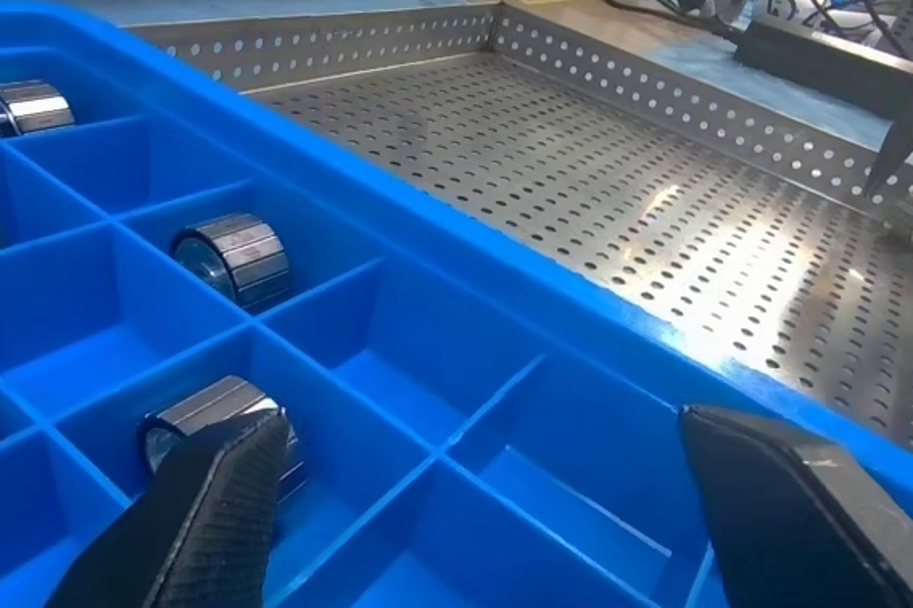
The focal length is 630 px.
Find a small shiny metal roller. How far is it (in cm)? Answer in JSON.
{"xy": [232, 251], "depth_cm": 18.0}
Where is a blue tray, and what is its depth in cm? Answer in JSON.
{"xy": [495, 576], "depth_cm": 14.0}
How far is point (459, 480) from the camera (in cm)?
13.4
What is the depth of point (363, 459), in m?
0.149
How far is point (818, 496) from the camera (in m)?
0.070
